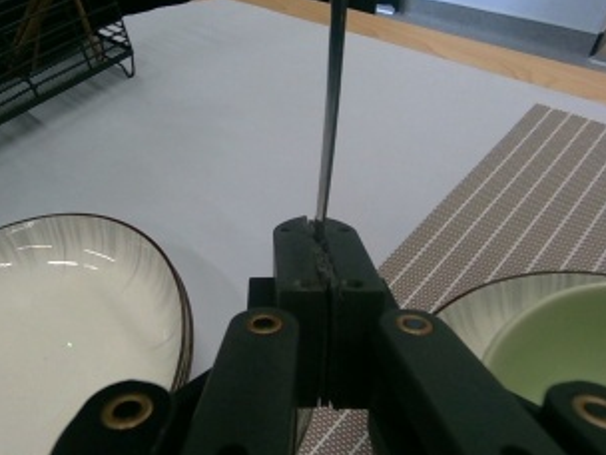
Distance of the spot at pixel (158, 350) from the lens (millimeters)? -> 208 mm
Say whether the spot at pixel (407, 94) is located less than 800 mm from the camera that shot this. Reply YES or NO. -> YES
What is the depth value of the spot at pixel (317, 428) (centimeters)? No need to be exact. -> 20 cm
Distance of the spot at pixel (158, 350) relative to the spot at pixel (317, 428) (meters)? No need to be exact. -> 0.08 m
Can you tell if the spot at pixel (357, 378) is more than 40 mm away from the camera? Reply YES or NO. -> YES
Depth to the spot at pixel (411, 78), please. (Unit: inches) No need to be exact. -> 15 in
